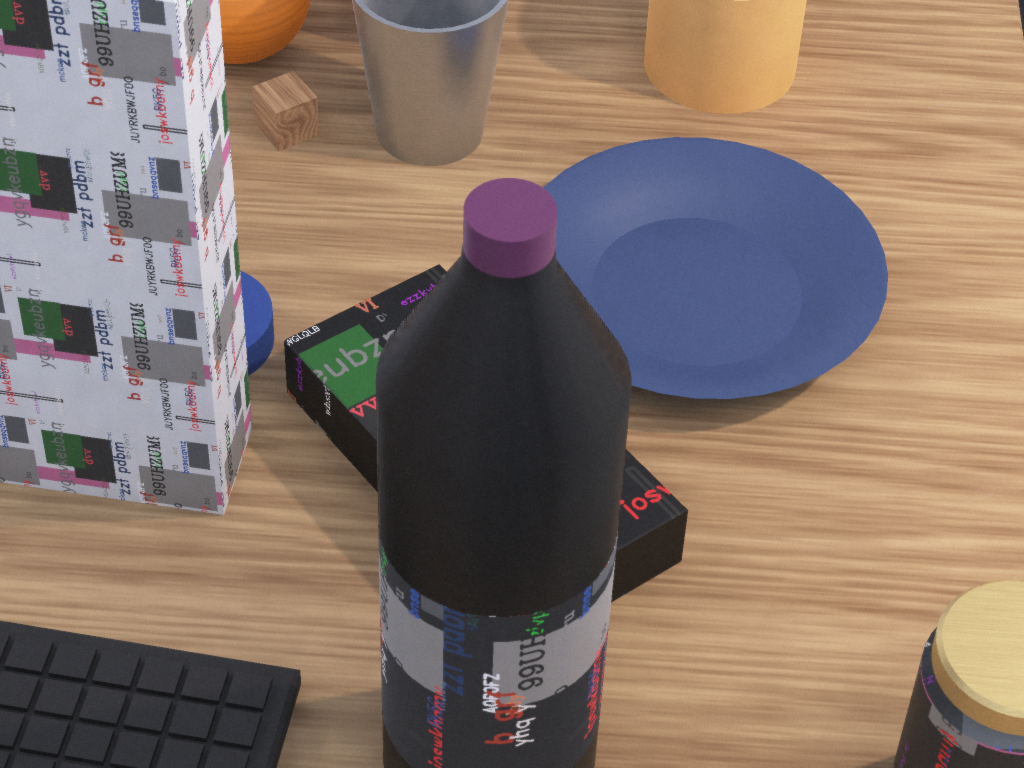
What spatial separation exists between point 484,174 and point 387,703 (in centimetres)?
38.4

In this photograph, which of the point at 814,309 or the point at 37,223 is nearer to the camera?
the point at 37,223

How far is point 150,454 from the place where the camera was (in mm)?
1036

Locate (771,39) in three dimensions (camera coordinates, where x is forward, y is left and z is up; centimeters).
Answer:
(122.9, -13.6, 18.1)

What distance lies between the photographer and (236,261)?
101.1 cm

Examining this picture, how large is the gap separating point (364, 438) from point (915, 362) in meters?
0.277

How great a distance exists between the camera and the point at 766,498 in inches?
42.35

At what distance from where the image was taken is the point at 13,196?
3.059 feet

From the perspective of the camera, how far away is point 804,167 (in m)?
1.196

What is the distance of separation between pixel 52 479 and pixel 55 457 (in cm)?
1.6

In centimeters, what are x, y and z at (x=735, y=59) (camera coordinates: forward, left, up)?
(123.2, -11.8, 17.1)

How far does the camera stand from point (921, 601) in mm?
1038

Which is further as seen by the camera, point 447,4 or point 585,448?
point 447,4

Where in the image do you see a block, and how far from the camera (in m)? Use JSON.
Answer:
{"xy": [285, 110], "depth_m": 1.212}

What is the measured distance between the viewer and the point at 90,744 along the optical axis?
954mm

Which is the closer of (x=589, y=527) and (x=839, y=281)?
(x=589, y=527)

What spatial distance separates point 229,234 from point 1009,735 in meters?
0.380

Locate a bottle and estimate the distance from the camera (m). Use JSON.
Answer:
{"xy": [498, 501], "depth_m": 0.785}

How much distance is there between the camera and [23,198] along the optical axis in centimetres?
93.2
